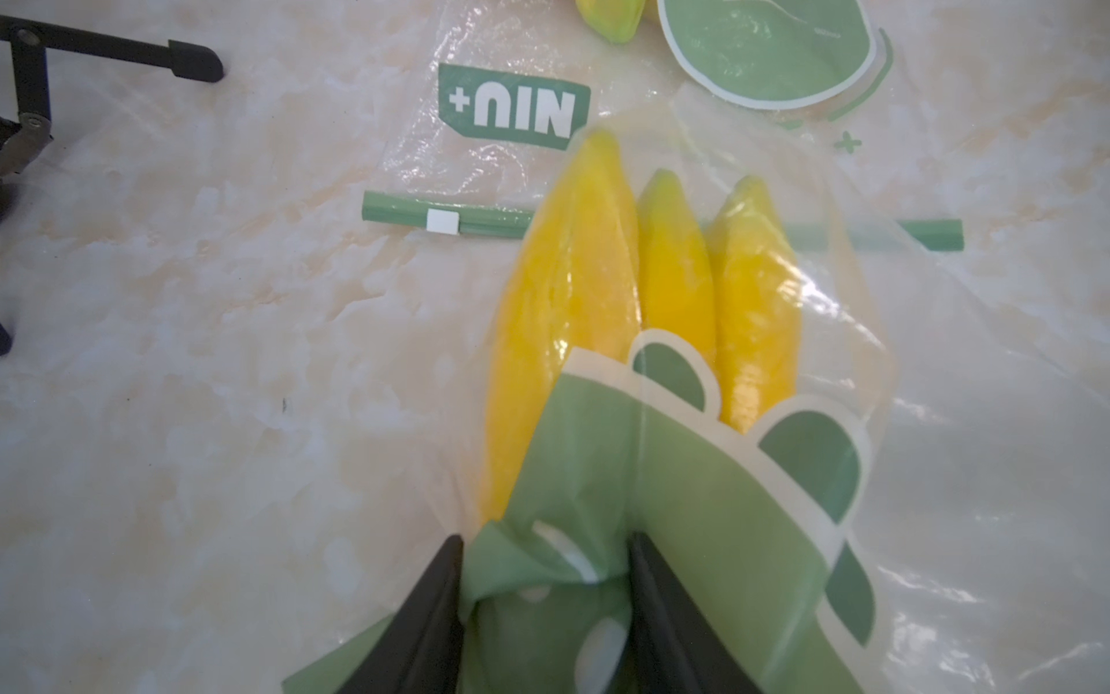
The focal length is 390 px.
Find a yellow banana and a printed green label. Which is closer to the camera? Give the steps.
Yellow banana: pixel (761, 336), depth ≈ 9.8 cm
Printed green label: pixel (510, 107), depth ≈ 16.6 cm
Comparison: 9.8 < 16.6
Closer: yellow banana
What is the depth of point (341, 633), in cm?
14.6
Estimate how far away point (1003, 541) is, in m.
0.139
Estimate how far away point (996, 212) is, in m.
0.170
